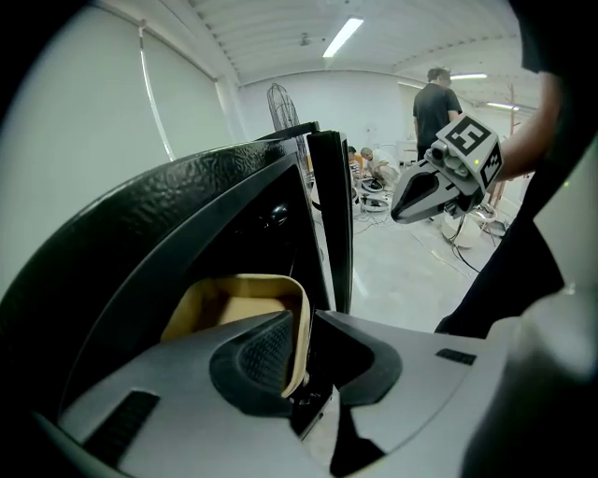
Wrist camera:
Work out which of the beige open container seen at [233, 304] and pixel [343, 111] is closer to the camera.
The closer one is the beige open container seen at [233, 304].
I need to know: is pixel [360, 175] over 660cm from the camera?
no
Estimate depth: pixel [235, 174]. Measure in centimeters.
I'd estimate 7.1cm.
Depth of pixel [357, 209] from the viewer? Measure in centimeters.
Pixel [357, 209] sits about 195.7cm away.
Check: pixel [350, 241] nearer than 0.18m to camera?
no
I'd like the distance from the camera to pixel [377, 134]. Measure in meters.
About 2.978m.
